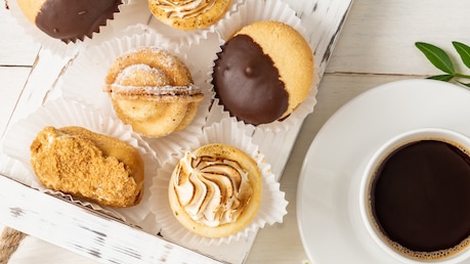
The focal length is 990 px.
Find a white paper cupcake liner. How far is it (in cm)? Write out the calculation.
Pixel: (128, 41)
Edges: (67, 70), (210, 88)
Apparent span = sqrt((210 - 67)^2 + (88 - 70)^2) = 144 px
Actual span ≈ 8.2 cm
Distance from the camera = focal length * actual span / apparent span = 990 * 8.2 / 144 = 56.4 cm
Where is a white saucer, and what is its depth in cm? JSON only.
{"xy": [358, 248], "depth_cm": 57.8}
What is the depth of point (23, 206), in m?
0.493
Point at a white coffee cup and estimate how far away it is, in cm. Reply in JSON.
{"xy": [435, 198], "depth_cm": 56.7}
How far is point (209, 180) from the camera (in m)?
0.535
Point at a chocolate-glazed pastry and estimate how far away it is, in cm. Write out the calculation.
Pixel: (263, 72)
Edges: (230, 114), (296, 31)
Apparent span = sqrt((296 - 230)^2 + (114 - 31)^2) = 106 px
Actual span ≈ 5.8 cm
Distance from the camera = focal length * actual span / apparent span = 990 * 5.8 / 106 = 54.2 cm
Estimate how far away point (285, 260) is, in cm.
60.5
